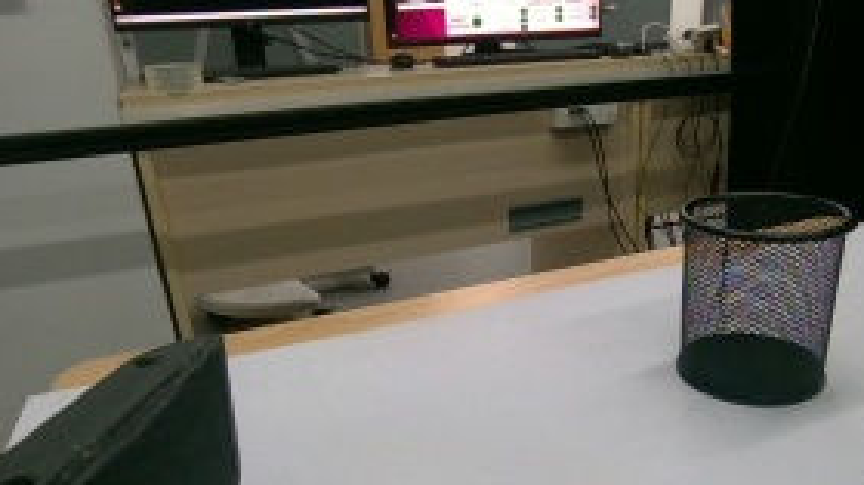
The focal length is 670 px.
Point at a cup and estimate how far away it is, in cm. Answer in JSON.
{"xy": [763, 236], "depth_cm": 32.2}
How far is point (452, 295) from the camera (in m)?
0.588
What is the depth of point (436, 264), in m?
2.454
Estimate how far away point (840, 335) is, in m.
0.441
